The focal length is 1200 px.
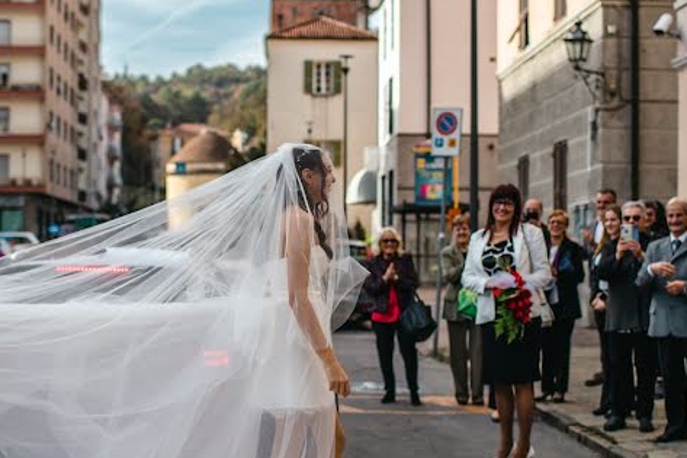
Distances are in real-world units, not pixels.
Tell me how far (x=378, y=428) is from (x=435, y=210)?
1087 inches

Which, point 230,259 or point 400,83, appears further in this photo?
point 400,83

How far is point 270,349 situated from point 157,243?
3.89 ft

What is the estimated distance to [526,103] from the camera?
24810 mm

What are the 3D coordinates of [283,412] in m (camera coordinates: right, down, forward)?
(-0.28, 0.85, 5.64)

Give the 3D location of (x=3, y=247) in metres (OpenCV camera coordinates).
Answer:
(-8.89, 0.50, 31.25)

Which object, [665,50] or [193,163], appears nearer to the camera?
[665,50]

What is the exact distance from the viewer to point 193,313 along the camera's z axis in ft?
19.9

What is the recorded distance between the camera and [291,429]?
221 inches

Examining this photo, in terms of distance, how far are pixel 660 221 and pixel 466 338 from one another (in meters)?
2.84

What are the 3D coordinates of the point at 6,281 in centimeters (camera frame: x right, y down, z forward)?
(-191, 30, 679)

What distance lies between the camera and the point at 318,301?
5925 mm

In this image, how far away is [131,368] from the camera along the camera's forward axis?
604 centimetres

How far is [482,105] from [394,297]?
3438 cm

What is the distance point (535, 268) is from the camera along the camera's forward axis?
880cm

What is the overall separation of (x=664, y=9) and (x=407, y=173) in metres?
24.7

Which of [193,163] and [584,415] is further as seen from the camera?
[193,163]

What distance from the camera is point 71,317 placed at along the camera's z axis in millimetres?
6379

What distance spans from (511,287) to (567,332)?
3955 mm

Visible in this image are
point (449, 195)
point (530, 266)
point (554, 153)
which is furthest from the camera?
point (449, 195)

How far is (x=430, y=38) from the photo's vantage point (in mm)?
44240

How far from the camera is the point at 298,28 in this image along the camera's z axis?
6363cm

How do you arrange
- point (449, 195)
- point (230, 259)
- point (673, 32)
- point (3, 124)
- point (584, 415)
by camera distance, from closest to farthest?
1. point (230, 259)
2. point (584, 415)
3. point (673, 32)
4. point (449, 195)
5. point (3, 124)
